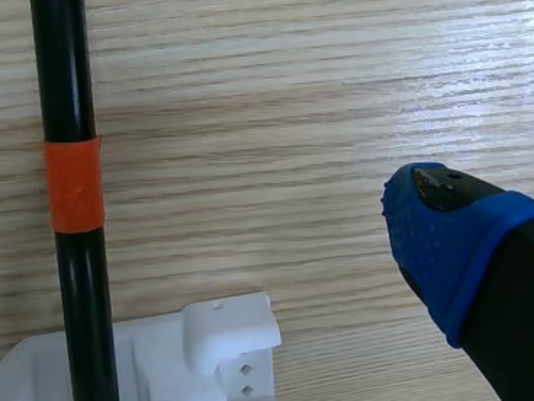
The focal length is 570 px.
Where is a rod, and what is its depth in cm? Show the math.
Position in the image: (60, 34)
Edges: (45, 166), (97, 161)
Size in pixels = sqrt((97 - 45)^2 + (166 - 161)^2) = 52 px
Real size: about 1.2 cm
Depth = focal length * real size / size in pixels = 570 * 1.2 / 52 = 13.2 cm
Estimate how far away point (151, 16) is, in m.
0.148
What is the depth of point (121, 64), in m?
0.150
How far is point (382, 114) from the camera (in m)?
0.168
